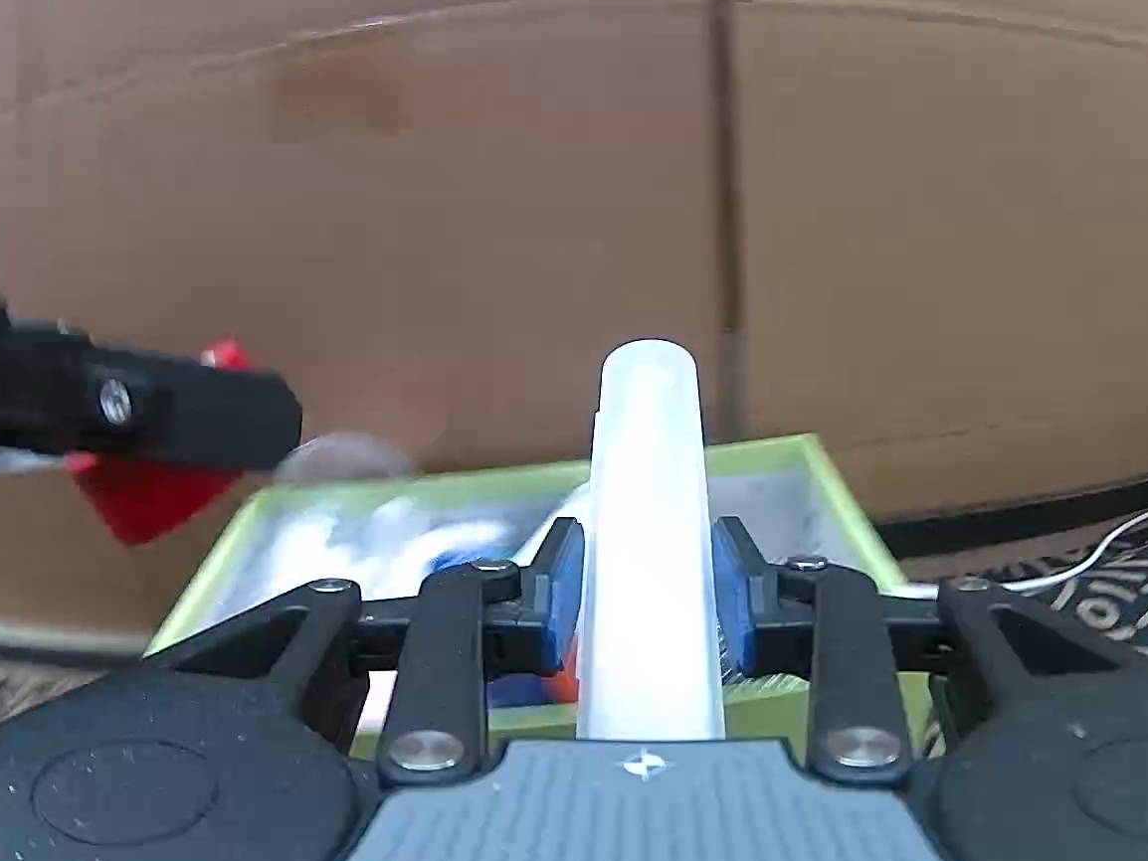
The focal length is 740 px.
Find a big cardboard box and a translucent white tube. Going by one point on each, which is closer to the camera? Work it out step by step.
Big cardboard box: at (440, 47), depth ≈ 29.6 cm
Translucent white tube: at (650, 630), depth ≈ 10.2 cm
Compare the depths: 10.2 < 29.6
Closer to the camera: translucent white tube
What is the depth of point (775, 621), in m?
0.089
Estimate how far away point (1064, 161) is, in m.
0.349
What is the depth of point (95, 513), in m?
0.334
